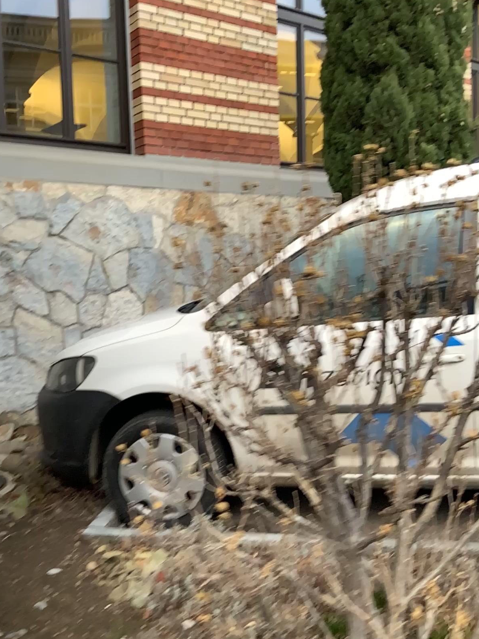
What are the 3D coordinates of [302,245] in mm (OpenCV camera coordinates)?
(139, -165, 1419)

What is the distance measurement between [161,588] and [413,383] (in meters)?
1.28

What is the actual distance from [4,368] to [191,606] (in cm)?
324

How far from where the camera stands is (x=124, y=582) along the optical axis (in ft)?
7.99

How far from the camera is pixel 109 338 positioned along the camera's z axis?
10.6 ft

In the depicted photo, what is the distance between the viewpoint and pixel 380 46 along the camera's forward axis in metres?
4.94

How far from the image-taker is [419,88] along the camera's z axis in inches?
197

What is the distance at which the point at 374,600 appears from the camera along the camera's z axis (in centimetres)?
198

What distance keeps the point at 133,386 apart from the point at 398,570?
1.90 metres

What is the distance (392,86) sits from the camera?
4900 millimetres

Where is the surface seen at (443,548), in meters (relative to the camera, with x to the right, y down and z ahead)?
(0.57, 0.64, 1.78)

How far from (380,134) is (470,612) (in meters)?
3.90

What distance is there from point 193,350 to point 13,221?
8.37ft

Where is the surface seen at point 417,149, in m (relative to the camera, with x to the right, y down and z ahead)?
(1.38, -1.33, 4.98)

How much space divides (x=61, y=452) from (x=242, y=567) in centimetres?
182

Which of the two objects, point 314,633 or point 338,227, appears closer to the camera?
point 338,227

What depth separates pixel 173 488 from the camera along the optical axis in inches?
72.5

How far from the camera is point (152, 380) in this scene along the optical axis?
3.10m

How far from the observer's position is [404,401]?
55.6 inches
